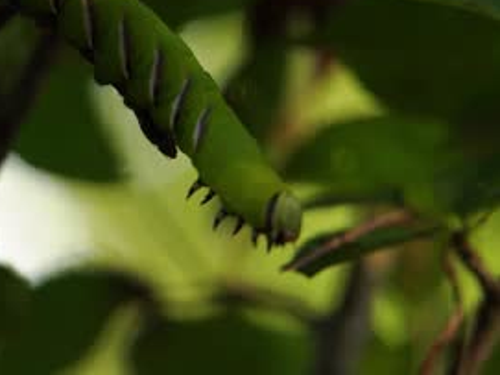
**Question:** Looking at this photo, what's the depth of the dark leaf near (371, 154) in mm? Return JSON.
**Answer:** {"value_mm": 633}

